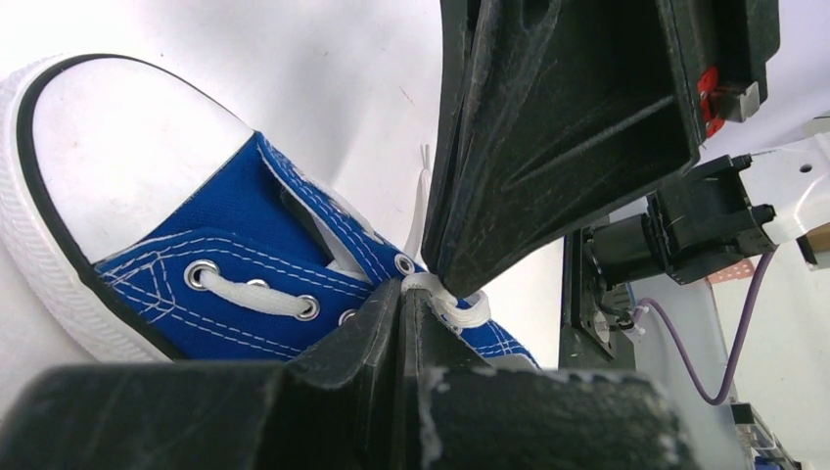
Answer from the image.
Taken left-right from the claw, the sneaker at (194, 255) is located 6 cm left.
